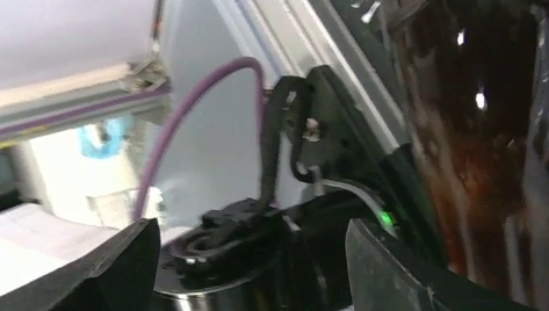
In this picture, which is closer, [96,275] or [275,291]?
[96,275]

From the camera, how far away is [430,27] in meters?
0.14

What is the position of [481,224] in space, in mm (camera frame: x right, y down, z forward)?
(62, 21, 153)

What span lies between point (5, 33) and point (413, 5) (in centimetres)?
42.8

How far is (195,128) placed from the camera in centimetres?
52.6

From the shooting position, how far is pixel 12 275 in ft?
1.05

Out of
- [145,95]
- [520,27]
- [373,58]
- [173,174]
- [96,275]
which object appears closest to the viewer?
[96,275]

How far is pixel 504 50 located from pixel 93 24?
1.483 feet

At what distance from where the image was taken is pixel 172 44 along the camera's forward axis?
51.6 cm

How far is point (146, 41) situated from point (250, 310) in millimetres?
429

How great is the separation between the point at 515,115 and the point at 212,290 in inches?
4.87

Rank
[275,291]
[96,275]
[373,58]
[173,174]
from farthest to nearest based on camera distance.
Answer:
[173,174] → [373,58] → [275,291] → [96,275]

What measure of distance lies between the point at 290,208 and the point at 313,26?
0.373ft

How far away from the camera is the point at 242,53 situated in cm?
39.1

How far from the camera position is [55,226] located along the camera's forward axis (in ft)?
1.11

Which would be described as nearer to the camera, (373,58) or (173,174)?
(373,58)

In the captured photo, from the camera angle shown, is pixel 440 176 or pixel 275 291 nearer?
pixel 440 176

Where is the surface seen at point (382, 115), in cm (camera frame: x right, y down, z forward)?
(5.8, -2.2, 27.3)

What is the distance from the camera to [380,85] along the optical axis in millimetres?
268

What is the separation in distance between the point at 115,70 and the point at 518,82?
0.51 metres

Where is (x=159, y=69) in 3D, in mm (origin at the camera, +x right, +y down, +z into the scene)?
(-130, -97, 564)

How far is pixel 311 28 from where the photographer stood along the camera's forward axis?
1.002 feet

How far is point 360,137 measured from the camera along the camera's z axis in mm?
282
